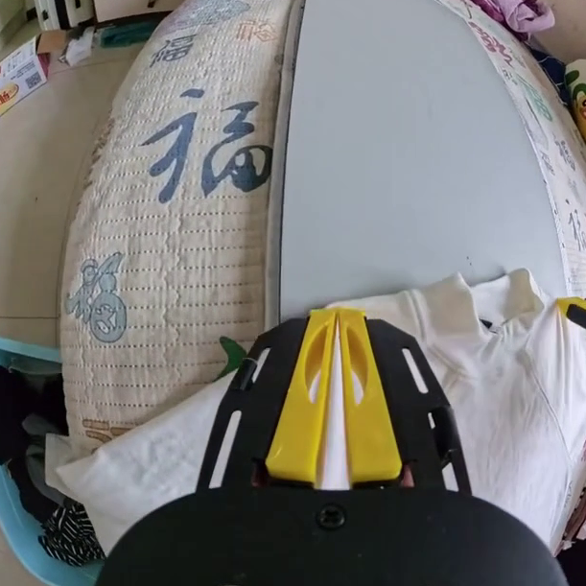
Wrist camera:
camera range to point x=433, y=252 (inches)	8.3
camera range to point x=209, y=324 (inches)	7.2
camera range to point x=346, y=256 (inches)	7.6
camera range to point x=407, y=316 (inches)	7.0
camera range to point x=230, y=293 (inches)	7.4
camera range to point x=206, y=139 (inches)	8.0
